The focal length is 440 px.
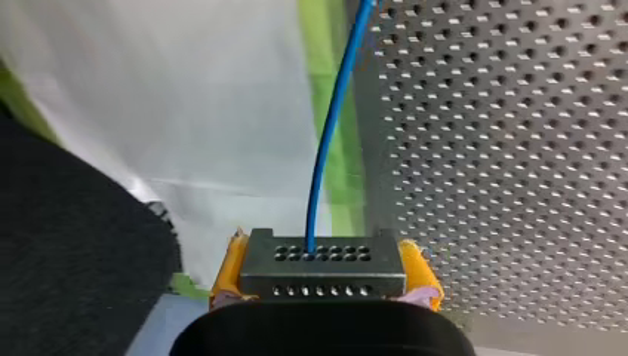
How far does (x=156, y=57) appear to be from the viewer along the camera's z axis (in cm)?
45.2

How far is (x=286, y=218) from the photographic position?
0.542 meters

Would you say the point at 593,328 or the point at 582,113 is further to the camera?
the point at 593,328

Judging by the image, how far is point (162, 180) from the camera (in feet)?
1.957

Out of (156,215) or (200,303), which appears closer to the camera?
(156,215)

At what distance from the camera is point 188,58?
17.38 inches

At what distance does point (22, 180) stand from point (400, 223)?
0.440 meters

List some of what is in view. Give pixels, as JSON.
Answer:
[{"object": "blue cable", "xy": [331, 126]}, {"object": "grey connector", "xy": [322, 257]}]

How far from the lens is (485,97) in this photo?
0.366 m

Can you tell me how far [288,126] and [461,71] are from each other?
6.87 inches

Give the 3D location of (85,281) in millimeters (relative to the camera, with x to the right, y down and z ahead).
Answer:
(-277, 109, 538)

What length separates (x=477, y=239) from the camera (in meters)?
0.462

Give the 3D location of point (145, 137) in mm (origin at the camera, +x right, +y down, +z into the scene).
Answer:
(-207, -65, 545)

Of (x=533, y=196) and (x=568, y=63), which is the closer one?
(x=568, y=63)

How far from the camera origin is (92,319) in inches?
21.26

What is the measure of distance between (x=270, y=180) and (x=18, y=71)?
32.5 cm

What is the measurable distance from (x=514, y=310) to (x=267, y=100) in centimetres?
36.4

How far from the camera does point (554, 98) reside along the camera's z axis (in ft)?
1.160
